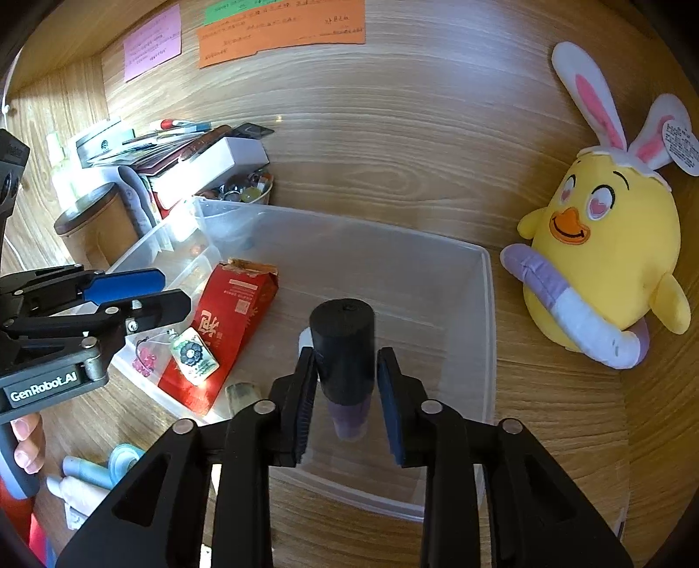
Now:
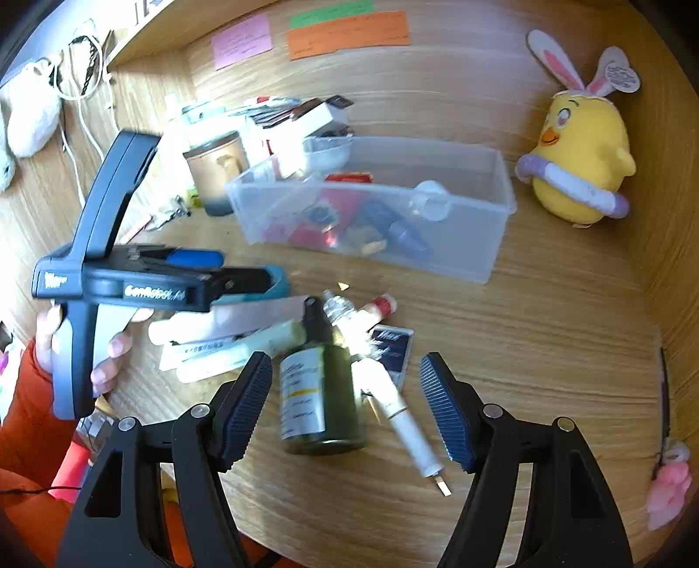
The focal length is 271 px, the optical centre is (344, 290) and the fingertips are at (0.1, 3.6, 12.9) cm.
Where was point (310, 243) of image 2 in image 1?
[180, 403]
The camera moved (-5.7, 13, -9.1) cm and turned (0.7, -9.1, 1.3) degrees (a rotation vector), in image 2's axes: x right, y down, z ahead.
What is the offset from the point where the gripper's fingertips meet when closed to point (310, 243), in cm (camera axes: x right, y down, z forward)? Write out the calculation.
Same point in image 1: (180, 403)
Lens distortion: too large to triangulate
Estimated depth ≈ 25.9 cm
Right of the camera = (x - centre x) * depth / focal length = (310 - 344) * 25.9 / 271 = -3.2 cm
Down from the camera = (y - centre y) * depth / focal length = (243 - 290) * 25.9 / 271 = -4.5 cm
From the fingertips = (right, down, depth) - fingertips = (-3.2, -4.5, 25.9) - (0.1, 3.6, 12.9) = (-3.3, -8.1, 13.0) cm
Would the fingertips close on that exact spot? no
